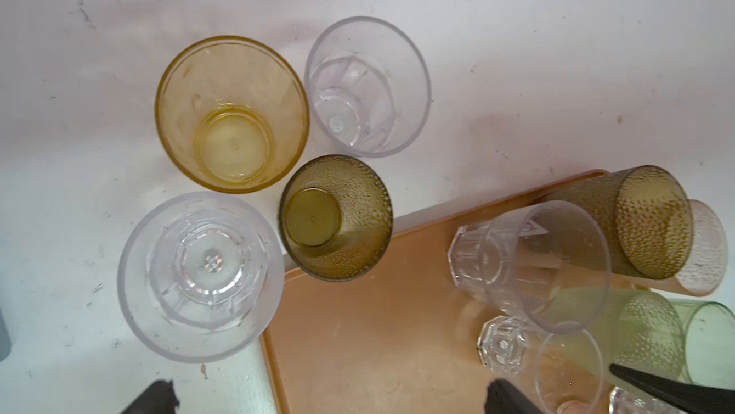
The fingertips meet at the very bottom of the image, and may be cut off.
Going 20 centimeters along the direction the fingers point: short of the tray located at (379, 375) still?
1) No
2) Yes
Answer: 1
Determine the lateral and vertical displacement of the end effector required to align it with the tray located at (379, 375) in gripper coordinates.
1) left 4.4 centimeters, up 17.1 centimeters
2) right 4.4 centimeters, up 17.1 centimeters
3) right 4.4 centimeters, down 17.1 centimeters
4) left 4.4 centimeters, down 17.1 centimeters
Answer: 3
